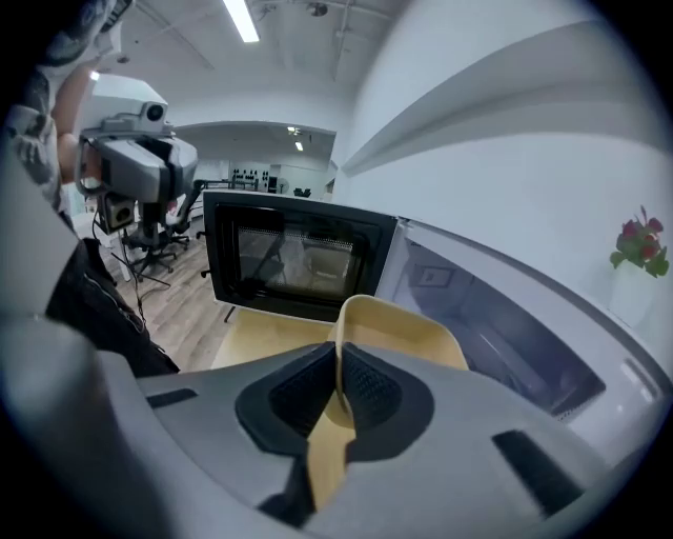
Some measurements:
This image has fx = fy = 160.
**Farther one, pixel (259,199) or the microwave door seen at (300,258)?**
I'd go with the microwave door seen at (300,258).

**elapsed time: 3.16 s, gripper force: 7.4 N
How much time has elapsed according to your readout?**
3.16 s

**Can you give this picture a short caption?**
A gripper holds a yellowish container in front of an open microwave.

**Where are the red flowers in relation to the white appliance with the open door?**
They are on top of the appliance, at the right side of the view.

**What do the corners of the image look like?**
Dark and rounded off

